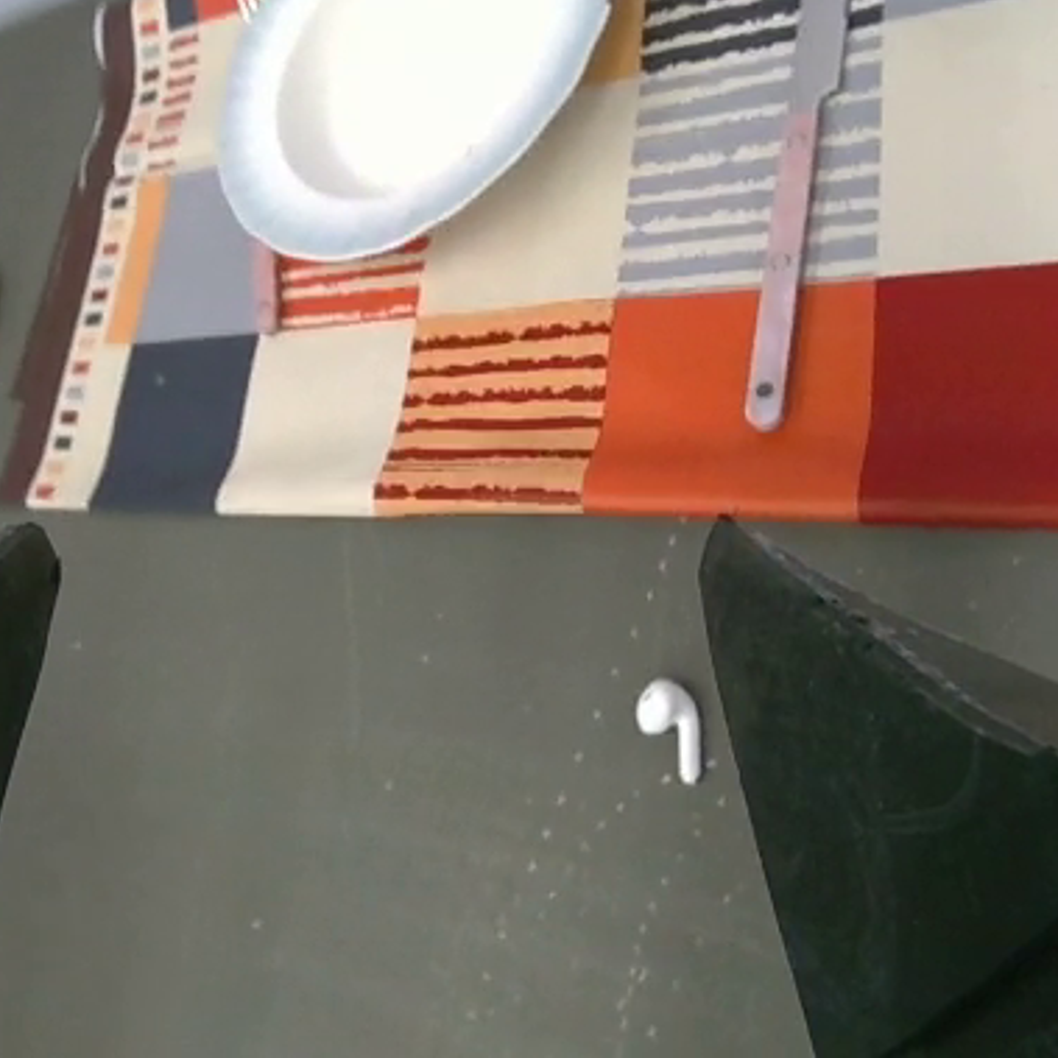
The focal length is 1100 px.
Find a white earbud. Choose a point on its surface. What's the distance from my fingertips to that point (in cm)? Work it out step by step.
Where the fingertips would meet: at (377, 545), depth ≈ 14.9 cm
White earbud: at (668, 707), depth ≈ 34.0 cm
Ahead = object depth - fingertip depth = 34.0 - 14.9 = 19.1 cm
Right of the fingertips ≈ 8.6 cm
Down from the fingertips ≈ 7.7 cm
Distance = √(ahead² + right² + down²) = √(19.1² + 8.6² + 7.7²) = 22.3 cm
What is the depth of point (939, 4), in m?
0.371
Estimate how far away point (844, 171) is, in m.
0.372
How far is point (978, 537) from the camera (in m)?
0.315
